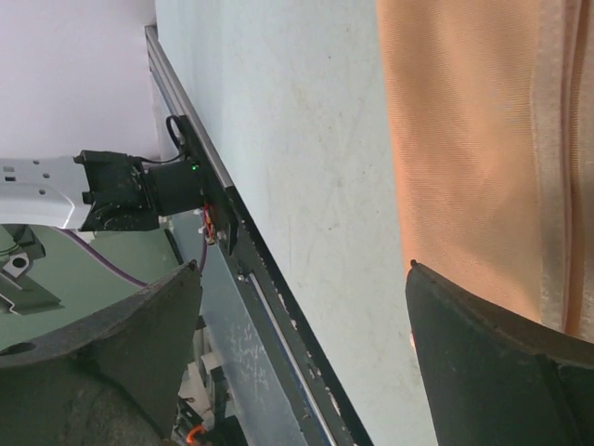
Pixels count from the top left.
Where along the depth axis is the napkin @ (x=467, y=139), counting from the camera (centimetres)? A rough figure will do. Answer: 14 centimetres.
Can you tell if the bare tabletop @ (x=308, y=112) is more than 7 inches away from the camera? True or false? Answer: True.
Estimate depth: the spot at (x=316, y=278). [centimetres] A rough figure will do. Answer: 30 centimetres.
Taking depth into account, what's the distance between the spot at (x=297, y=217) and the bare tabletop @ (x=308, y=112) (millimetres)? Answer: 85 millimetres.
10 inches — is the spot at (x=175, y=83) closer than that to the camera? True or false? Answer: False.
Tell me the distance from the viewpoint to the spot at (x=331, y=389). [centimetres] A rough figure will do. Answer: 33 centimetres.
